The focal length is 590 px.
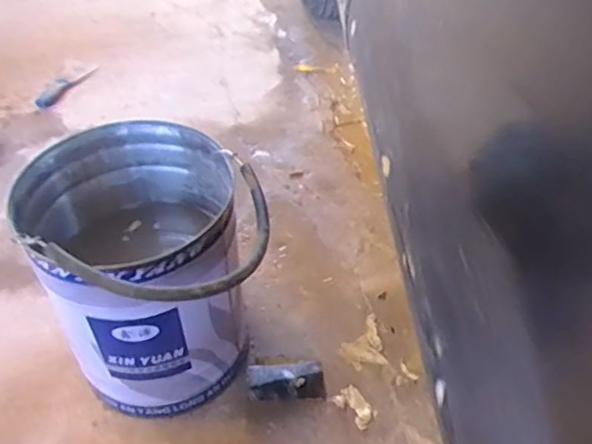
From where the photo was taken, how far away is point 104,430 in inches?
34.85

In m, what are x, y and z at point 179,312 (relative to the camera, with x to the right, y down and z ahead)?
(-0.142, 0.111, 0.735)

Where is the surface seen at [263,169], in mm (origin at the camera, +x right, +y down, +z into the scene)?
(-72, -119, 1333)

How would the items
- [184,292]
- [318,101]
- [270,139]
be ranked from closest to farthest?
[184,292] < [270,139] < [318,101]

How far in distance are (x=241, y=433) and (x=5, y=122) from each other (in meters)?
0.948

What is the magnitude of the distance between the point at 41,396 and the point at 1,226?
1.252ft

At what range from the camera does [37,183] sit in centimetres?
79.3

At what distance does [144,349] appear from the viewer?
0.772 meters

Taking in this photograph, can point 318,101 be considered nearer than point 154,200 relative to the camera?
No

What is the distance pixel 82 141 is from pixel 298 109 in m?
0.841

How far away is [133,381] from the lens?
2.688 ft

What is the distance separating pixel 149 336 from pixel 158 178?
25.4cm

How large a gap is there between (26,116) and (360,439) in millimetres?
1040

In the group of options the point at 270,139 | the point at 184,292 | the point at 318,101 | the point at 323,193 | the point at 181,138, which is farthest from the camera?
the point at 318,101

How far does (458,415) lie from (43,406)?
73.3 cm

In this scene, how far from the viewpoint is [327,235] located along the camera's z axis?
1222 millimetres

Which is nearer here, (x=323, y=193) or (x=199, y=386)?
(x=199, y=386)

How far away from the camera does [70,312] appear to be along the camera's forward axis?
73.1 centimetres

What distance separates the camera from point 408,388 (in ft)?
3.124

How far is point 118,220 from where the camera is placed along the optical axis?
898 millimetres

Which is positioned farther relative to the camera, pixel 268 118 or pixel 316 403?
pixel 268 118

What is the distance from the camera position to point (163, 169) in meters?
0.890

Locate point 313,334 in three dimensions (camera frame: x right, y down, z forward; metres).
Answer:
(0.030, 0.192, 1.016)
